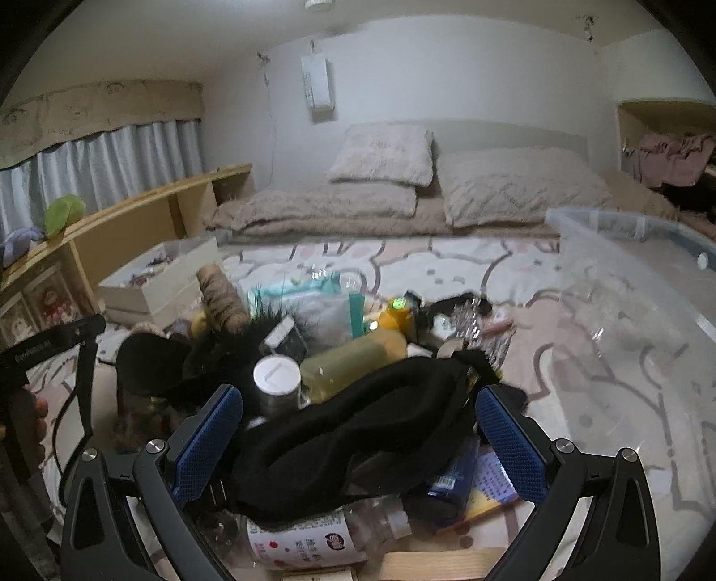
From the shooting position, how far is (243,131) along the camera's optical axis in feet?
3.759

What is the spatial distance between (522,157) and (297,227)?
0.870 meters

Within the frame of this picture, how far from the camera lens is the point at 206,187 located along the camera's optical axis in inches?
38.86

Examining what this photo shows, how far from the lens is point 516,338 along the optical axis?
1.201 feet

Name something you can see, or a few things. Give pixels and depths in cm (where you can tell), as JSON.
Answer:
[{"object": "bear-print blanket", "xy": [447, 259], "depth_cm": 63.1}, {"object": "black cloth", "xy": [358, 420], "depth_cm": 19.4}, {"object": "clear plastic container", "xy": [626, 286]}, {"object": "yellow bottle", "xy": [354, 362], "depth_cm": 28.9}]

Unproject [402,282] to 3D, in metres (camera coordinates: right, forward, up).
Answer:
(0.084, 0.565, 0.051)

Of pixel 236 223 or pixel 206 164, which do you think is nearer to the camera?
pixel 236 223

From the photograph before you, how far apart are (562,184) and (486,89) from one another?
0.570 meters

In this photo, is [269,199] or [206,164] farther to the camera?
[206,164]

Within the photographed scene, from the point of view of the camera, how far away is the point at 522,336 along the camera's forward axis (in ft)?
1.206

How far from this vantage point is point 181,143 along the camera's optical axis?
105.4 centimetres

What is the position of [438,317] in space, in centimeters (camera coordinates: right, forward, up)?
(11.6, 40.3, -1.5)

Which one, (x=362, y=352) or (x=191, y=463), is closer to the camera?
(x=191, y=463)

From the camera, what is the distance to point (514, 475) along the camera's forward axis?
69 millimetres

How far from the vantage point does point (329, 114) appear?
1045 millimetres

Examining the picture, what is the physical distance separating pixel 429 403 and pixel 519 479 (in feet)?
0.381

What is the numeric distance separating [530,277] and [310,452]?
0.538 meters

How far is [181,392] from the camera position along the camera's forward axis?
0.208 m
